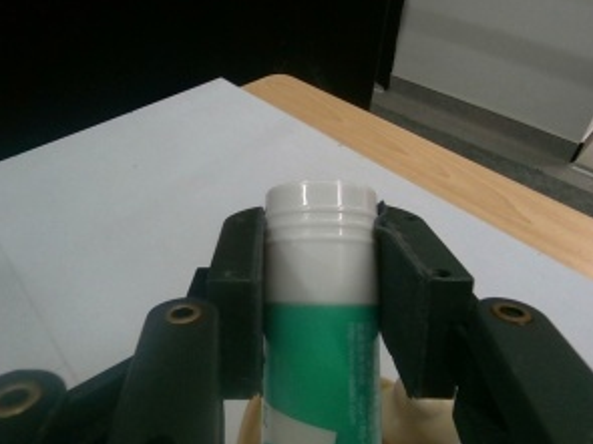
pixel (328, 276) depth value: 9 cm
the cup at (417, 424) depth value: 14 cm
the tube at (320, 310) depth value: 9 cm
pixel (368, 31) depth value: 121 cm
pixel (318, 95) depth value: 54 cm
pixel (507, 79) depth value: 156 cm
